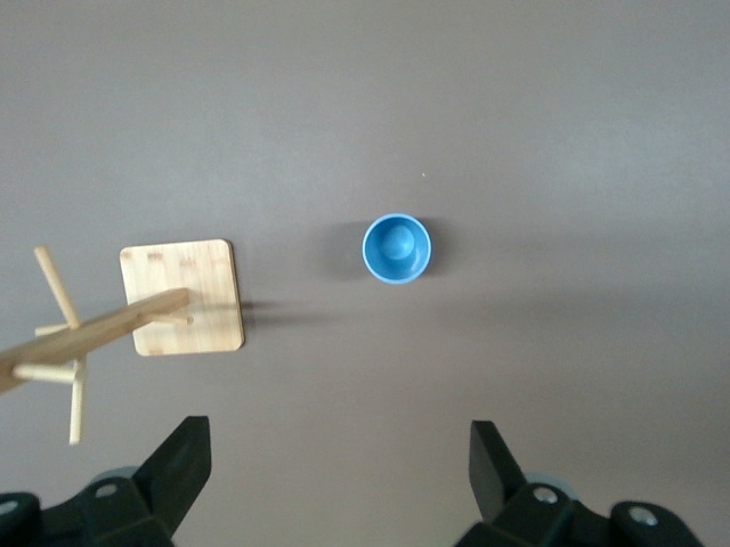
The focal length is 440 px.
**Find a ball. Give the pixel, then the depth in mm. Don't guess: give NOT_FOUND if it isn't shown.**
NOT_FOUND

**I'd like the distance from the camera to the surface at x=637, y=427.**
about 632 millimeters

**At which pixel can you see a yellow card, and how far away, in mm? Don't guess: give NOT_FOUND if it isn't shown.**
NOT_FOUND

